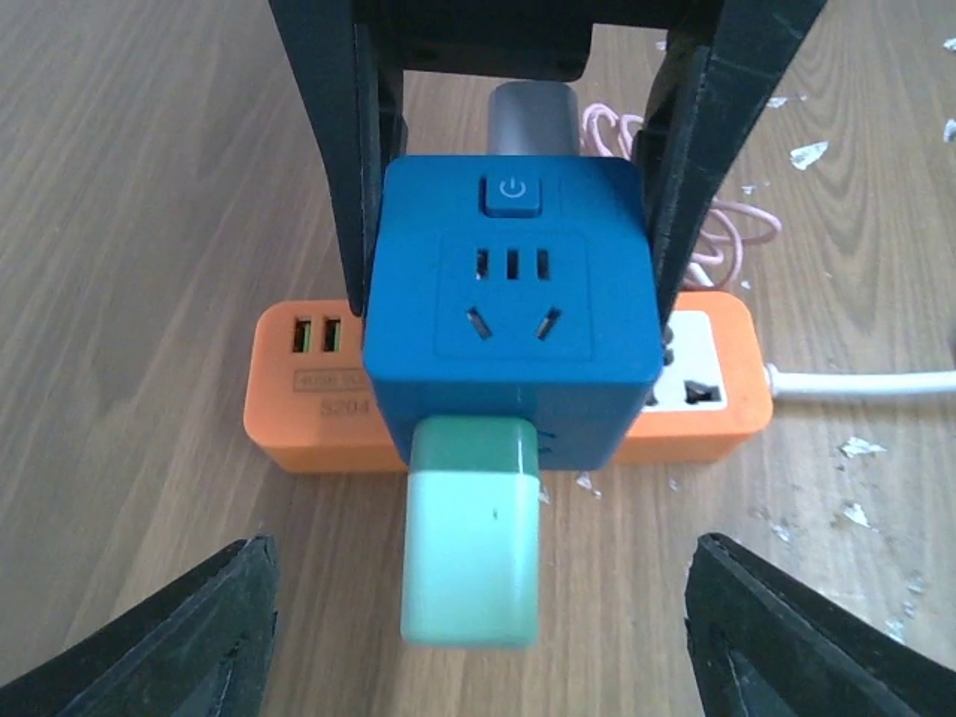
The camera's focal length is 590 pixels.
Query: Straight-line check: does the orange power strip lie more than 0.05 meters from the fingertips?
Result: yes
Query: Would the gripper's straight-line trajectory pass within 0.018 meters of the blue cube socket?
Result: no
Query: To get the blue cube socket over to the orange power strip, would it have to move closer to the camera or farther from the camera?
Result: farther
